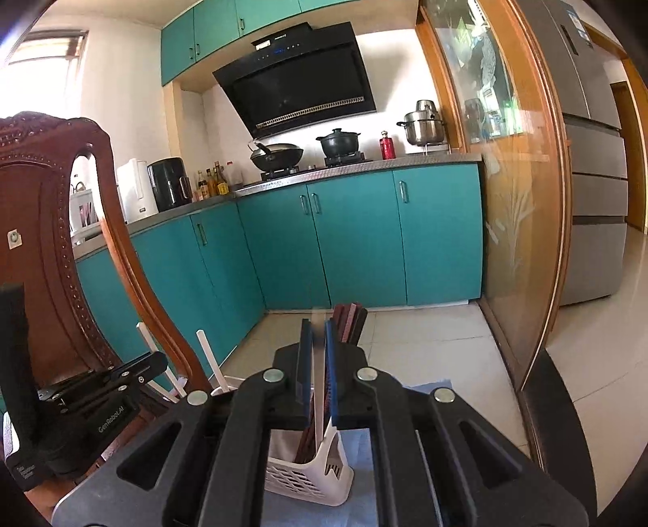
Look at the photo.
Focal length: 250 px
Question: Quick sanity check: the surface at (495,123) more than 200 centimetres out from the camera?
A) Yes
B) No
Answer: B)

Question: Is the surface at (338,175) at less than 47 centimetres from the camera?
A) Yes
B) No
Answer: B)

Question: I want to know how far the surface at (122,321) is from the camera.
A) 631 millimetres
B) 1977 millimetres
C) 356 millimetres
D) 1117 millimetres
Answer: A)

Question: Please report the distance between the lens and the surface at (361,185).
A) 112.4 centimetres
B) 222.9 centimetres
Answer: A)

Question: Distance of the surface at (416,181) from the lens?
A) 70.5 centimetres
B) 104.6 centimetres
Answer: B)

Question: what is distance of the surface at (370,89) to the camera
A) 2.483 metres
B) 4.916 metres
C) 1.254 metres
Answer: C)

